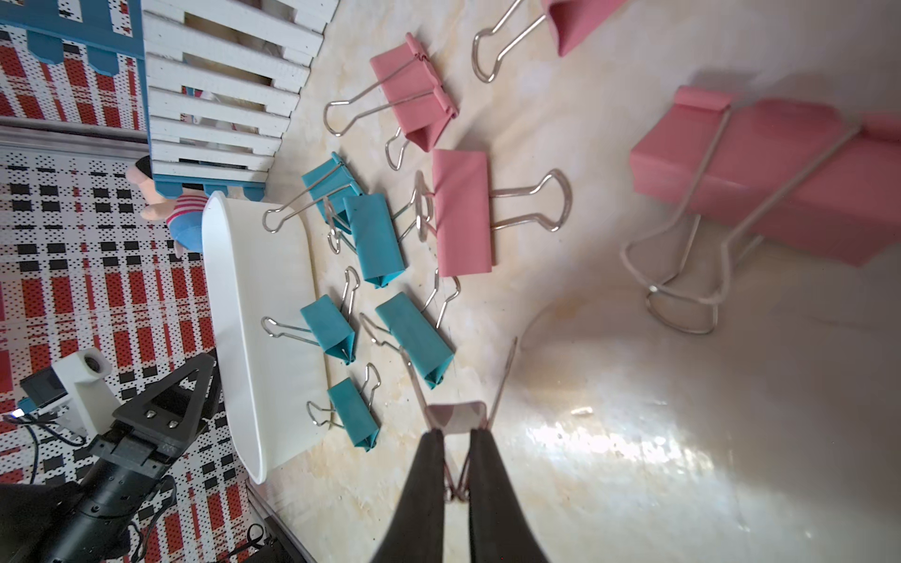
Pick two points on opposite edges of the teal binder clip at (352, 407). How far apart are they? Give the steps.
Physical size: about 5.3 cm
Edge pixels: (337, 384), (375, 443)
Size in the image = sqrt((375 - 337)^2 + (443 - 384)^2) = 70 px
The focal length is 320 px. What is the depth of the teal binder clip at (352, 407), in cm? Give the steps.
Depth = focal length * physical size / size in the image = 320 * 5.3 / 70 = 24.2 cm
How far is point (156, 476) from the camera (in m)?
0.30
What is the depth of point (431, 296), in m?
0.18
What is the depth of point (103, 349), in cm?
63.5
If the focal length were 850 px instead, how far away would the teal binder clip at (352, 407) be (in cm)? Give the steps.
Depth = focal length * physical size / size in the image = 850 * 5.3 / 70 = 64.4 cm
